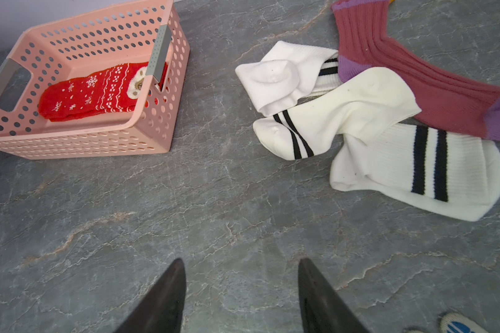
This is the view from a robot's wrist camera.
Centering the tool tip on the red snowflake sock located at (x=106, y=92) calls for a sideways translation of 21.8 cm to the left.
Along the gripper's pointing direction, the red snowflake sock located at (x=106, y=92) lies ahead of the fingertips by 28.0 cm.
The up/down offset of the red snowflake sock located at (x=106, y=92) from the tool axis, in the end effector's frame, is 2.0 cm up.
